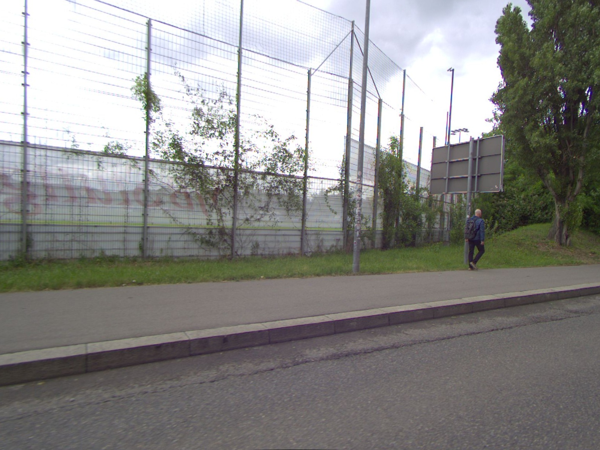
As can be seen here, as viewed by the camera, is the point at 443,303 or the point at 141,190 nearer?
the point at 443,303

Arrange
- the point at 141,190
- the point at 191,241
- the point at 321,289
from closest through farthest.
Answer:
1. the point at 321,289
2. the point at 141,190
3. the point at 191,241

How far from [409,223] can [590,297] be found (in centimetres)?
1043

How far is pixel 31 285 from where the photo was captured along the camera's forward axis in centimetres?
605

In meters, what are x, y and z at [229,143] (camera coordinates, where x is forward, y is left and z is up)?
(10.78, 2.05, 2.29)

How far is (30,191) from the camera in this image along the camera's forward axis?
8261mm

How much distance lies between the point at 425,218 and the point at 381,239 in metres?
6.00

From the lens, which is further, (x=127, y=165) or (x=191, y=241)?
(x=191, y=241)

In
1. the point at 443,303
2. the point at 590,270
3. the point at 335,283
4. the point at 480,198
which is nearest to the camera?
the point at 443,303

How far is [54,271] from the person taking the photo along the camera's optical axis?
23.8 feet

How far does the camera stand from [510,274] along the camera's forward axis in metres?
10.2

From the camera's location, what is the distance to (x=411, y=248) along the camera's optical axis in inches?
654

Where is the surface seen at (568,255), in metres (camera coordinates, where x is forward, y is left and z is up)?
(16.33, -11.85, -1.29)

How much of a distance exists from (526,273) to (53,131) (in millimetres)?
12725

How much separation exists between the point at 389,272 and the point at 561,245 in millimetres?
13691

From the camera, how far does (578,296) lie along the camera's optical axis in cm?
842

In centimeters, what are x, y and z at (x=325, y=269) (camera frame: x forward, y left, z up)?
(917, -63, -107)

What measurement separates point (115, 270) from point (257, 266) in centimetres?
318

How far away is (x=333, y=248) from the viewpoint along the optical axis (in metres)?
13.1

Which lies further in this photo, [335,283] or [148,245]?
[148,245]

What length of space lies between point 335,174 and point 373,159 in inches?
111

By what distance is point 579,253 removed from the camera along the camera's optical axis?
17.3 m

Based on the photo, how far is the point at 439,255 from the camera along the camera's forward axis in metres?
14.0
